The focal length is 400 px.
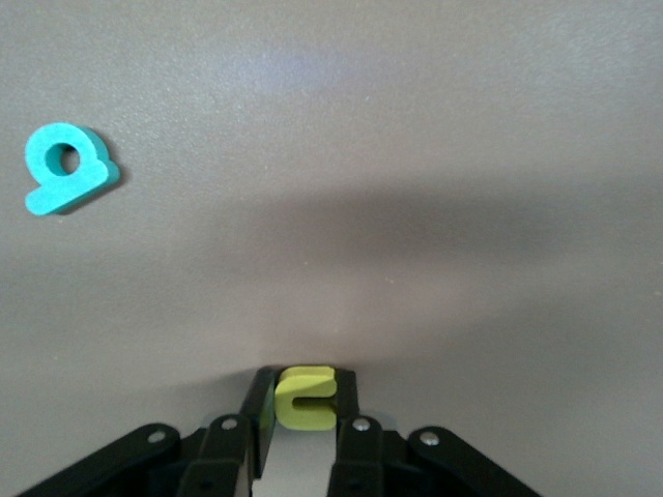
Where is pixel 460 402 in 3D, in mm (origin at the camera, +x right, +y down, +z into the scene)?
(52, 62, 163)

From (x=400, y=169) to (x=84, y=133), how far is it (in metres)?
0.109

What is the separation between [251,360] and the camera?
0.159 meters

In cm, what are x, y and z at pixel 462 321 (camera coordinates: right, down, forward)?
(5.0, 2.8, 15.6)

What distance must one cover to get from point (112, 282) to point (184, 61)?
85 millimetres

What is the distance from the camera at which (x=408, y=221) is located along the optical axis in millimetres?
148

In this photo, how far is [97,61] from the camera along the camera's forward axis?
136mm

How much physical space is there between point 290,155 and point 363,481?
0.340 feet

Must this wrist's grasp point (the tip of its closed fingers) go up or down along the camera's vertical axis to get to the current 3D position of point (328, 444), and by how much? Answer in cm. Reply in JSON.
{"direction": "down", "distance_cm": 2.2}

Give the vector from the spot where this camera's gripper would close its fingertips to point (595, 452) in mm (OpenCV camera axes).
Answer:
(122, 27, 5)

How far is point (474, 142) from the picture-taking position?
143 mm

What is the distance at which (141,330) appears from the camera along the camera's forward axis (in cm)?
15.6

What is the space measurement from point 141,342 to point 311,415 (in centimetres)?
7.2

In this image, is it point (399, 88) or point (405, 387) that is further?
point (405, 387)

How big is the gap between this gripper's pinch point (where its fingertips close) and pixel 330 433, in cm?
1.9

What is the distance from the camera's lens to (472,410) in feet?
0.538

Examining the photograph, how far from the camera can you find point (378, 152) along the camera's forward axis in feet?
0.469

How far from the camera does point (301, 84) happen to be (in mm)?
138

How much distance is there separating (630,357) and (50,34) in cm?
24.6

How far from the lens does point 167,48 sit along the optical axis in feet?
0.444

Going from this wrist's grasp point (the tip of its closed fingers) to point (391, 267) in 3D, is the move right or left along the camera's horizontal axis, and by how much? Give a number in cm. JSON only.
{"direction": "right", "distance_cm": 3.2}

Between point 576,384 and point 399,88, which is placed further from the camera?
point 576,384

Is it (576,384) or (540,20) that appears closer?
(540,20)

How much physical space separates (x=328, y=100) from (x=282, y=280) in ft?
0.220

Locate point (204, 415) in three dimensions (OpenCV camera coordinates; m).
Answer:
(-0.053, 0.068, 0.163)
